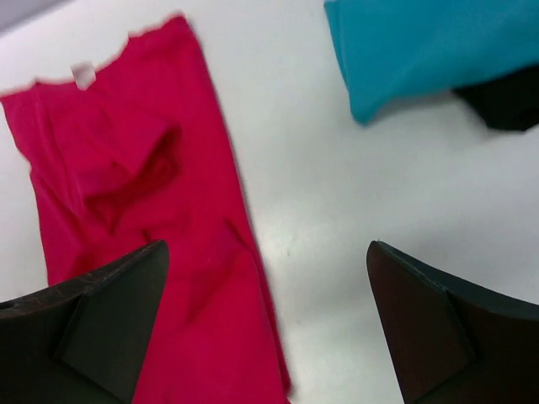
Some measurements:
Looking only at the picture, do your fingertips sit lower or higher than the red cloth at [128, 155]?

In the picture, the fingertips appear lower than the red cloth at [128, 155].

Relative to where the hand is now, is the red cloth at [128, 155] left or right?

Left for the red cloth at [128, 155].

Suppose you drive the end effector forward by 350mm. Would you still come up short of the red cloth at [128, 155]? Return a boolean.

false

